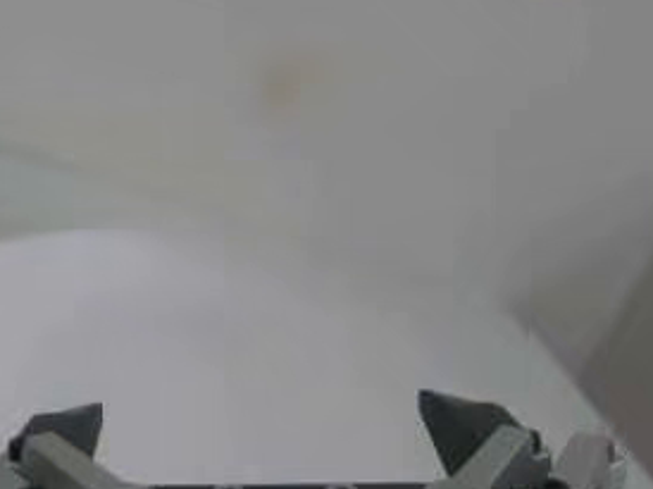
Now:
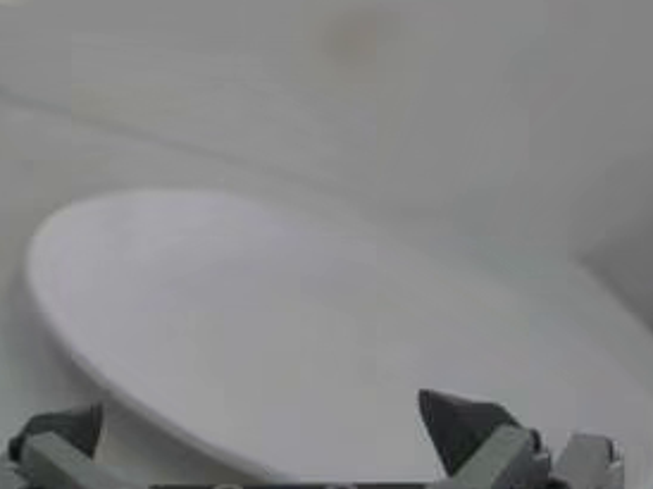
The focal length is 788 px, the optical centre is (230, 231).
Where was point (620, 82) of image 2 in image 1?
[543, 132]
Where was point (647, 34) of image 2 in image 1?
[568, 87]
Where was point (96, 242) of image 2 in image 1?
[4, 289]
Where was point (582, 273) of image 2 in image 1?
[506, 318]
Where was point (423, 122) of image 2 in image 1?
[352, 167]
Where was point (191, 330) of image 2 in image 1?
[95, 382]
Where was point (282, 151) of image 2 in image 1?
[213, 193]
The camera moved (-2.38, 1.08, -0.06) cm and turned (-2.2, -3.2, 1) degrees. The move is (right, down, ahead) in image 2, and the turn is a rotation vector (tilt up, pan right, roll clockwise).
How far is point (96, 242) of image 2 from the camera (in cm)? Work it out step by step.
Match in image 1: (4, 289)
Lens distortion: small
Corrected for the turn = (4, 289) rotated by (2.2, 3.2, -1) degrees = (52, 262)
Shift in x = 52 - 96 = -44 px
Pixels from centre = 52 - 230 = -178 px
Depth = (focal length × move right - pixels from centre × move ahead) / shift = (788 × (-2.38) - (-178) × (-0.06)) / (-44) = (-1875.44 - 10.68) / (-44) = -1886.12 / (-44) = 42.9 cm
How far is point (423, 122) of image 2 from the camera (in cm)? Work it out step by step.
Match in image 1: (352, 167)
Lens distortion: small
Corrected for the turn = (352, 167) rotated by (2.2, 3.2, -1) degrees = (397, 133)
Shift in x = 397 - 423 = -26 px
Pixels from centre = 397 - 230 = 167 px
Depth = (focal length × move right - pixels from centre × move ahead) / shift = (788 × (-2.38) - 167 × (-0.06)) / (-26) = (-1875.44 - (-10.02)) / (-26) = -1865.42 / (-26) = 71.7 cm
